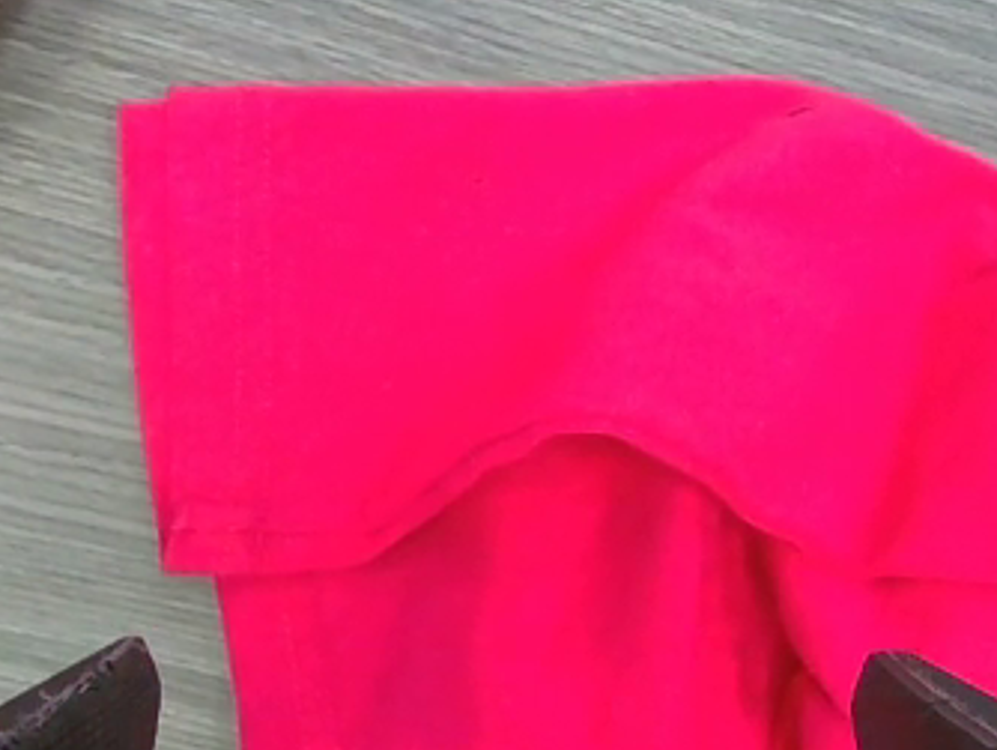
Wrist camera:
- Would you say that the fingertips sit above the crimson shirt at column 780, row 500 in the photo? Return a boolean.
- false
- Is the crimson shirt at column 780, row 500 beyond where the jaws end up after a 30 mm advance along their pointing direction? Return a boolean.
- true
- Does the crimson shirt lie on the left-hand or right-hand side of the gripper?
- right
